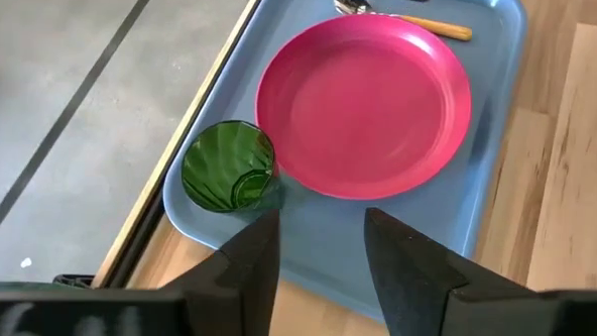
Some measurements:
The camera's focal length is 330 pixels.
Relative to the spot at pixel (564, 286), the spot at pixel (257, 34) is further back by 15.2 cm.
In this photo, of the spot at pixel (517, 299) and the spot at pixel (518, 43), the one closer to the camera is the spot at pixel (517, 299).
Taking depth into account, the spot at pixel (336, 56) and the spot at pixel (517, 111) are 23.5 cm apart.
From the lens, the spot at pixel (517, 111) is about 39.1 cm away.
